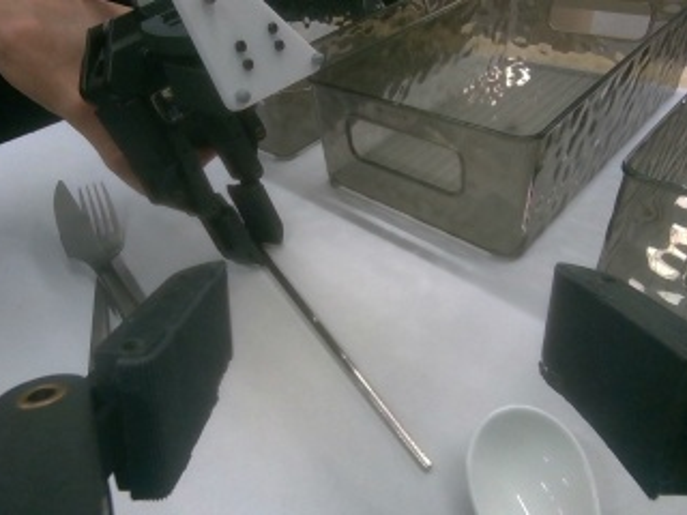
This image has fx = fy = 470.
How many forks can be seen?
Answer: One fork
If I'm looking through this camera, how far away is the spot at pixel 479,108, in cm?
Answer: I'd say 38.7 centimetres.
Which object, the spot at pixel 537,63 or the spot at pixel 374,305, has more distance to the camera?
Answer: The spot at pixel 537,63 is further away.
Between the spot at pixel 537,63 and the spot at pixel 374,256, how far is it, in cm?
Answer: roughly 29.4 centimetres
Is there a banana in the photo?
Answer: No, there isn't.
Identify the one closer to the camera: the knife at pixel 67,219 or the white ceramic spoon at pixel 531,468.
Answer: The white ceramic spoon is closest.
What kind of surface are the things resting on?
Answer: They are resting on a flat white surface.
